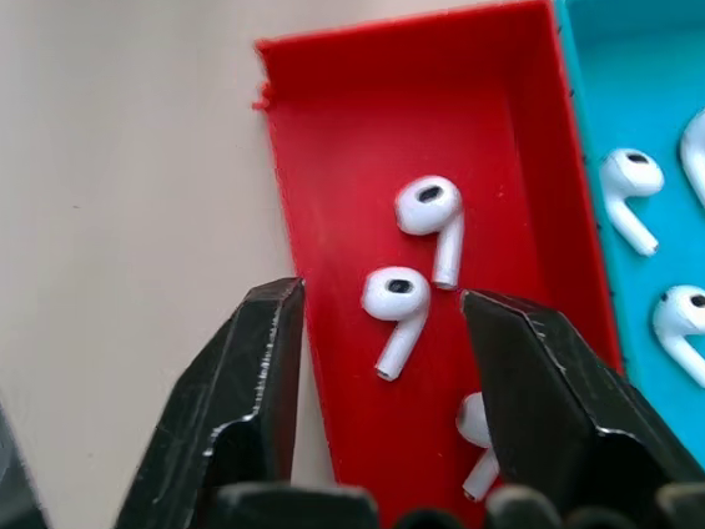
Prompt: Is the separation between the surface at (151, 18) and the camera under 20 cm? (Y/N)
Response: Y

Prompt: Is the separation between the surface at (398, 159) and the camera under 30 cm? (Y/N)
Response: Y

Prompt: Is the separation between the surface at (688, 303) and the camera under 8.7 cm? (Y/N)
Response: N

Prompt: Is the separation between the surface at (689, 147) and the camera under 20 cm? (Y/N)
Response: Y

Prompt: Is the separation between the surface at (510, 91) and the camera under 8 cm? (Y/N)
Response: N

